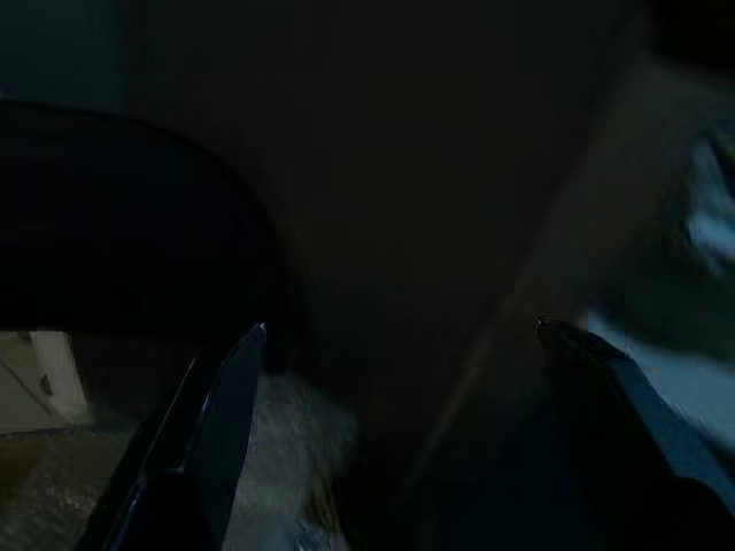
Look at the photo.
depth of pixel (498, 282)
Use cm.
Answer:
Around 33.0 centimeters
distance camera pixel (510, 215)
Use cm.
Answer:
Around 30.9 centimeters
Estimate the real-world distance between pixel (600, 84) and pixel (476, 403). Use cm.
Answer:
Around 24.4 centimeters
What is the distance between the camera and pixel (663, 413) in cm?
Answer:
Around 7.4 centimeters
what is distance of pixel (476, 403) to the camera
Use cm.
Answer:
Around 37.2 centimeters
